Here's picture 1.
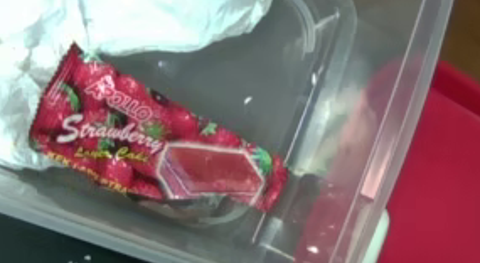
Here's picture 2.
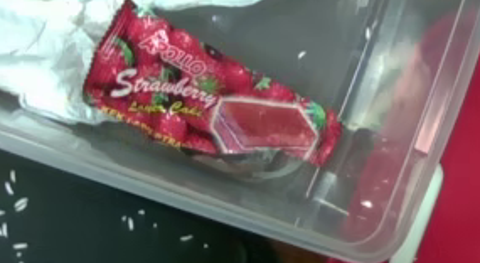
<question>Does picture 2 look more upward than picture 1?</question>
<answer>no</answer>
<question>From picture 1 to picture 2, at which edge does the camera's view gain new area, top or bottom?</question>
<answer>bottom</answer>
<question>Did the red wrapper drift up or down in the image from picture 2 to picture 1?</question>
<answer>down</answer>
